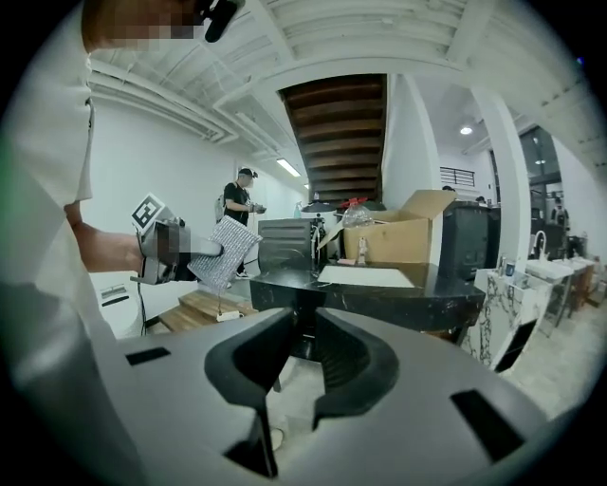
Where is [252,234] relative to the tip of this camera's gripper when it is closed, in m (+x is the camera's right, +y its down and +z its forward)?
(-0.089, -0.062, 0.146)

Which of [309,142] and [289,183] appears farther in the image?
[289,183]

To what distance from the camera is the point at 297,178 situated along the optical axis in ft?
15.315

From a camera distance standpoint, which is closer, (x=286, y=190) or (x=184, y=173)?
(x=184, y=173)

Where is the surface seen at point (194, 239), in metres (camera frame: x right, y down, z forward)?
(-0.181, 0.000, 0.201)

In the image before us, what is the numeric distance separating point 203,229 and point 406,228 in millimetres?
2442

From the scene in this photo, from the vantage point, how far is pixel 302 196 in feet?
18.034

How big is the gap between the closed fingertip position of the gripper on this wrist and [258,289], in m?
0.551

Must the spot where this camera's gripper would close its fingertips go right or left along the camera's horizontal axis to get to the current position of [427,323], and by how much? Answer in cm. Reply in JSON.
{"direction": "right", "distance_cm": 45.9}

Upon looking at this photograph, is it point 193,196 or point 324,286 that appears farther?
point 193,196

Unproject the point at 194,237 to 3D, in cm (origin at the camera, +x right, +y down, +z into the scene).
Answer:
(-18.2, -0.3, 20.1)

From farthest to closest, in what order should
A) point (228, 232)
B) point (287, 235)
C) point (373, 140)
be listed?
point (373, 140) > point (287, 235) > point (228, 232)

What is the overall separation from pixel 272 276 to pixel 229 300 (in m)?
1.225

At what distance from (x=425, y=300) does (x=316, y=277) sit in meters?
0.451

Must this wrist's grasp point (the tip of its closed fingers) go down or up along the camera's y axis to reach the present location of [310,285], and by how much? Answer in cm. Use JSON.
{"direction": "down", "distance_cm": 13.1}

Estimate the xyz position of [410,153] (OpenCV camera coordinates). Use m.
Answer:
(1.106, -0.909, 1.165)

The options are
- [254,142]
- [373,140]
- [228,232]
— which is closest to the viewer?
[228,232]

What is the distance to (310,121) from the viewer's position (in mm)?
1652

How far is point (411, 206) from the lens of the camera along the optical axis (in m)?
1.041

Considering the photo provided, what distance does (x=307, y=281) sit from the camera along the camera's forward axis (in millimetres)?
603

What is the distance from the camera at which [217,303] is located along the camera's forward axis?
1.444m

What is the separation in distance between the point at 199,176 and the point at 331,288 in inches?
93.43

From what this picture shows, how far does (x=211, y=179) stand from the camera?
1.956 m

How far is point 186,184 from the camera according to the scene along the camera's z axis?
156.6 centimetres

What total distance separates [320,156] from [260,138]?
1101 mm

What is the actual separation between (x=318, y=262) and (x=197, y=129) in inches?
96.70

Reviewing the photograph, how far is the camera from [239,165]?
8.216ft
